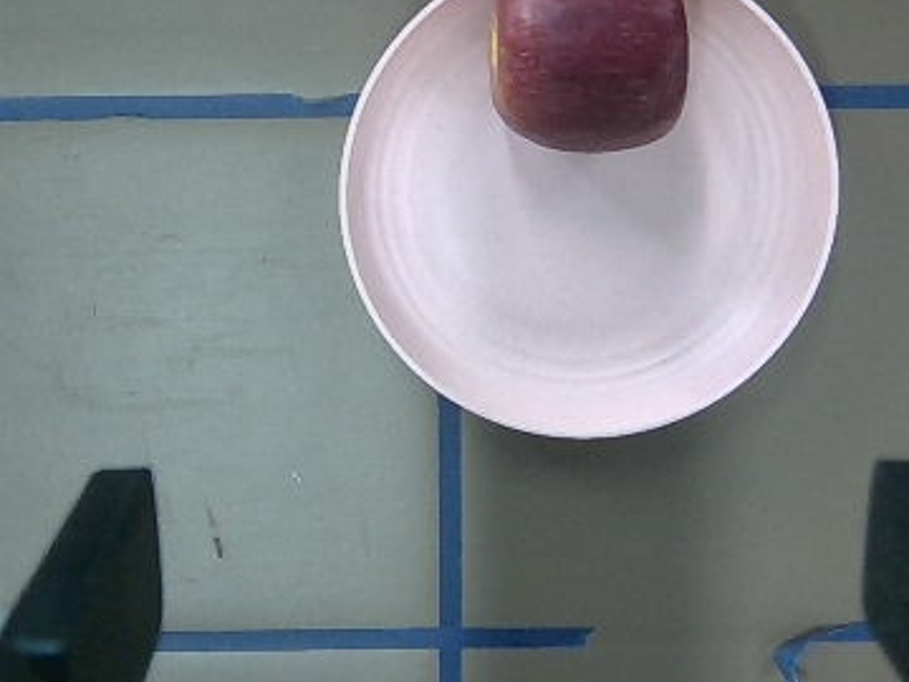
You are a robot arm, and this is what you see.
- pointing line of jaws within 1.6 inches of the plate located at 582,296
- no
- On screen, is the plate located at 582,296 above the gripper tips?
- yes
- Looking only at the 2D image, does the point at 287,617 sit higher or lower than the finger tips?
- lower
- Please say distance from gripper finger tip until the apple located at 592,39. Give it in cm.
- ~26.9 centimeters
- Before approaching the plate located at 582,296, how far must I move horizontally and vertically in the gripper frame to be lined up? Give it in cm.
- right: 4.7 centimeters, then down: 6.6 centimeters
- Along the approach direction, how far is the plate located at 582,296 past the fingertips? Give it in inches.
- ~13.0 inches
